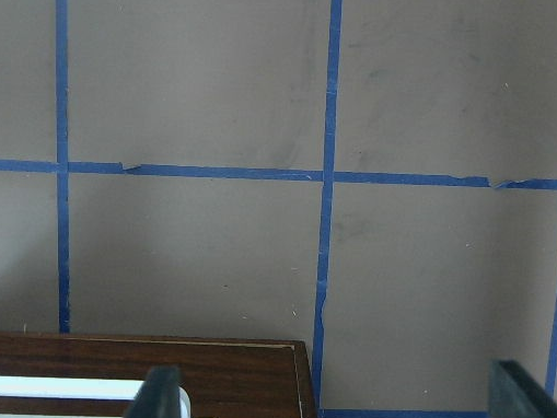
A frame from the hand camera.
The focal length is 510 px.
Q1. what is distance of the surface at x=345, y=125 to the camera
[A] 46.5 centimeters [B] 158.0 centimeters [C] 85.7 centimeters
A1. [A] 46.5 centimeters

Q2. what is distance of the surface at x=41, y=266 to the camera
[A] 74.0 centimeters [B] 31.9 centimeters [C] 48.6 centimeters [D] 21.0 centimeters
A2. [C] 48.6 centimeters

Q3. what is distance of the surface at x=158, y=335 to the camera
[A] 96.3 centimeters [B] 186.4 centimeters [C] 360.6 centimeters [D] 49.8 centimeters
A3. [D] 49.8 centimeters

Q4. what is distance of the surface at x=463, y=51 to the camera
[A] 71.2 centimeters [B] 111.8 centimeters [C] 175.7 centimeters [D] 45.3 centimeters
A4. [D] 45.3 centimeters

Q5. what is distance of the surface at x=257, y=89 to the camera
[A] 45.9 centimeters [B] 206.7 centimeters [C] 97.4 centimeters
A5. [A] 45.9 centimeters

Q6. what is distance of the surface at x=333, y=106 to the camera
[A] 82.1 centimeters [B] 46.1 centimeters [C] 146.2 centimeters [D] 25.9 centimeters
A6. [B] 46.1 centimeters

